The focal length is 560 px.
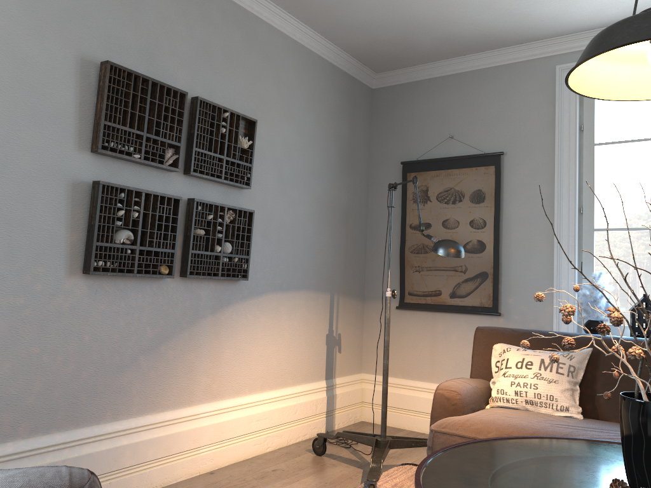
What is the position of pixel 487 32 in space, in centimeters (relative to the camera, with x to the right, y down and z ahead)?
(107, -137, 372)

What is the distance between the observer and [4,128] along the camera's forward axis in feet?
7.27

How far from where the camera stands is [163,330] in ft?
9.34

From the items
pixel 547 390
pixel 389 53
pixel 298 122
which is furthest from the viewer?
pixel 389 53

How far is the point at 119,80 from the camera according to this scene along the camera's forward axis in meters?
2.58

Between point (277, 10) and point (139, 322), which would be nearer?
point (139, 322)

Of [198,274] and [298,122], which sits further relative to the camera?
[298,122]

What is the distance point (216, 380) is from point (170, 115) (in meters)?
1.45

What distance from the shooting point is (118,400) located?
263 centimetres

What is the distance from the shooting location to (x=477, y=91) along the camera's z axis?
162 inches

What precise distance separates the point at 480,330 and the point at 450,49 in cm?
201

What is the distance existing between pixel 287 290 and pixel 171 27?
171cm

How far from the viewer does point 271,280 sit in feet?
11.6

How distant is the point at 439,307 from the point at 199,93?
223 centimetres

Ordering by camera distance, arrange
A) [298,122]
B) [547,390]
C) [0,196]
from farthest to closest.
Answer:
[298,122] → [547,390] → [0,196]

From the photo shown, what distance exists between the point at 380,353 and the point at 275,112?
6.55 ft

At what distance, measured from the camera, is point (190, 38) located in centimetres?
301

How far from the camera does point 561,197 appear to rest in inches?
145

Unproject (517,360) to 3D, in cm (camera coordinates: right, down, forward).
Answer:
(102, 64, 300)

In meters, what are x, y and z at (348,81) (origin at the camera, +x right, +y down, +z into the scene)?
(0.17, -1.22, 4.31)

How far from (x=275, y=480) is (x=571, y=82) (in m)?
2.35

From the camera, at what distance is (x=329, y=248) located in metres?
4.08

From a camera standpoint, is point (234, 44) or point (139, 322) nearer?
point (139, 322)
